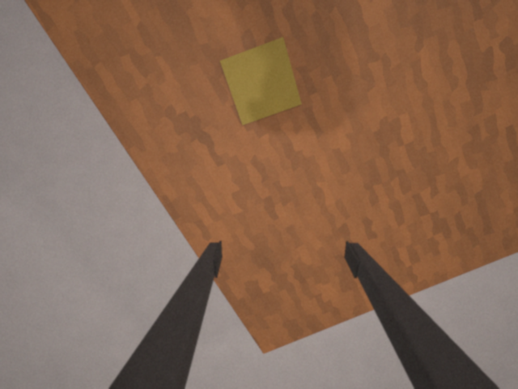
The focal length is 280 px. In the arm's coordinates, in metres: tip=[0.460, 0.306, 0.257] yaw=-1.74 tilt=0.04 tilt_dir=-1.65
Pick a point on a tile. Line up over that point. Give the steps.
Tile: pixel (261, 81)
Where the gripper would land: (263, 152)
Error right in the picture ≈ -0.001 m
Error up in the picture ≈ 0.085 m
Picture right, in the arm's axes = (cos(yaw), sin(yaw)) = (cos(-1.74), sin(-1.74)) = (-0.168, -0.986)
Picture up, in the arm's axes = (-sin(yaw), cos(yaw)) = (0.986, -0.168)
Move = error right · picture right + error up · picture up = -0.001 · (-0.168, -0.986) + 0.085 · (0.986, -0.168) = (0.084, -0.013) m
Target = tip + move = (0.460, 0.306) + (0.084, -0.013) = (0.544, 0.293) m
Distance to move = √(0.084² + (-0.013)²) = 0.085 m
Lined up already (within 0.02 m)? 0.085 ≥ 0.02, so no
